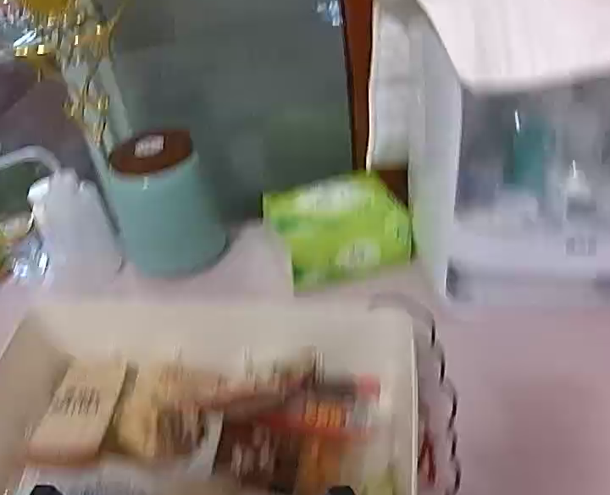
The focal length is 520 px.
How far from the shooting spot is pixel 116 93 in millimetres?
553

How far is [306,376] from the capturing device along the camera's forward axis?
15.99 inches

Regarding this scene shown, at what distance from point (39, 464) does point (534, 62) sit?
457mm

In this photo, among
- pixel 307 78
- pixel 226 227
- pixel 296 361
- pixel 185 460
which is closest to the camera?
pixel 185 460

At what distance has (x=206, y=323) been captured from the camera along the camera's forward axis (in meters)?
0.396

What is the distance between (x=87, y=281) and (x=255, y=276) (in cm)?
19.8

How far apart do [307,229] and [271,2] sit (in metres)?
0.246

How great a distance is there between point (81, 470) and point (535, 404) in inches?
14.75

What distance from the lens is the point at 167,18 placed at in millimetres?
506

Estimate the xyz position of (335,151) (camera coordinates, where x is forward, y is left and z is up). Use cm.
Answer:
(62.2, -3.9, 11.6)

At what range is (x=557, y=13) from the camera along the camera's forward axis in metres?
0.319

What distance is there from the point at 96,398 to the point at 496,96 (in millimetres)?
394

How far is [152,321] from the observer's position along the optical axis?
401 mm

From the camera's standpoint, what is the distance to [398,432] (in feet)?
1.119

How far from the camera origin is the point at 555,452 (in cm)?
36.5

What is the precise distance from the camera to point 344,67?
0.556 metres

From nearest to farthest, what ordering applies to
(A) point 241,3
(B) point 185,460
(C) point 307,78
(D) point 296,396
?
(B) point 185,460 < (D) point 296,396 < (A) point 241,3 < (C) point 307,78

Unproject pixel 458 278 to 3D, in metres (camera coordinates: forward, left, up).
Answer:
(0.450, -0.138, -0.023)

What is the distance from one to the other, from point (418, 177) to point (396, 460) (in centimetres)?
26.3

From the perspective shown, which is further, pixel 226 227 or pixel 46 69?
pixel 226 227

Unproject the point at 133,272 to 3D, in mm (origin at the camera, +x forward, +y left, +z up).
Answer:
(566, 194, -26)

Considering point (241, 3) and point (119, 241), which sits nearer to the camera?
point (241, 3)

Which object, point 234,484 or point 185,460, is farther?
point 185,460
